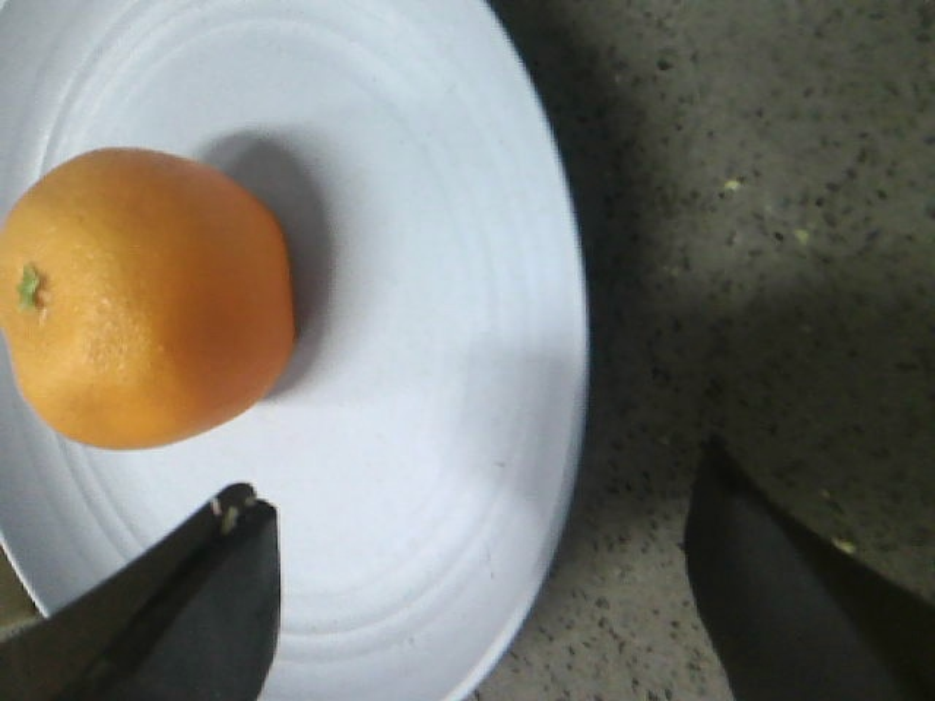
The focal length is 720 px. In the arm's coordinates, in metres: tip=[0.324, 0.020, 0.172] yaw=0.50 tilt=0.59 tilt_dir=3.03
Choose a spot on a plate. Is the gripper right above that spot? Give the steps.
Plate: at (411, 446)
Where the gripper would land: (554, 488)
Offset right in the picture: about -0.051 m
Offset up in the picture: about 0.001 m
Picture right, in the arm's axes = (cos(yaw), sin(yaw)) = (cos(0.50), sin(0.50)) = (0.878, 0.479)
Picture up, in the arm's axes = (-sin(yaw), cos(yaw)) = (-0.479, 0.878)
Move = offset right * picture right + offset up * picture up = -0.051 * (0.878, 0.479) + 0.001 * (-0.479, 0.878) = (-0.045, -0.024) m
New position = tip + move = (0.324, 0.020) + (-0.045, -0.024) = (0.279, -0.004) m
Length of the move = sqrt((-0.045)^2 + (-0.024)^2) = 0.051 m
Lined up (within 0.02 m)? 0.051 >= 0.02, so no
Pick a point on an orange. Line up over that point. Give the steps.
Orange: at (148, 324)
Where the gripper would land: (554, 488)
Offset right in the picture: about -0.079 m
Offset up in the picture: about 0.034 m
Picture right, in the arm's axes = (cos(yaw), sin(yaw)) = (cos(0.50), sin(0.50)) = (0.878, 0.479)
Picture up, in the arm's axes = (-sin(yaw), cos(yaw)) = (-0.479, 0.878)
Move = offset right * picture right + offset up * picture up = -0.079 * (0.878, 0.479) + 0.034 * (-0.479, 0.878) = (-0.086, -0.008) m
New position = tip + move = (0.324, 0.020) + (-0.086, -0.008) = (0.238, 0.012) m
Length of the move = sqrt((-0.086)^2 + (-0.008)^2) = 0.086 m
Lined up to begin with (within 0.02 m)? 0.086 >= 0.02, so no
